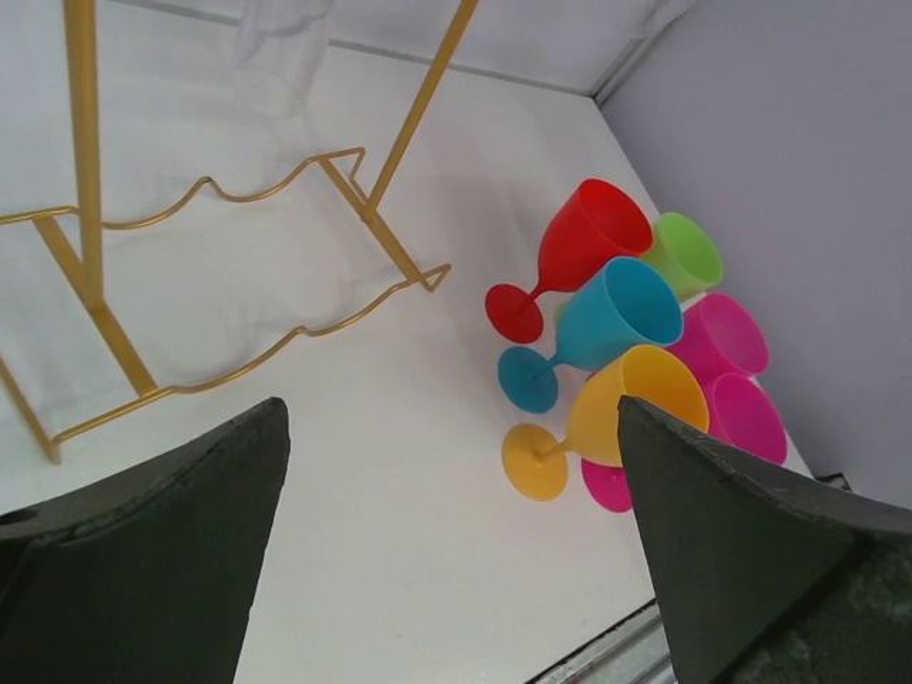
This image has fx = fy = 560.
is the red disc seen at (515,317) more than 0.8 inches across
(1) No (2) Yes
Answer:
2
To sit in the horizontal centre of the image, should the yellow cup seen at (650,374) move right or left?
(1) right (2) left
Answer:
2
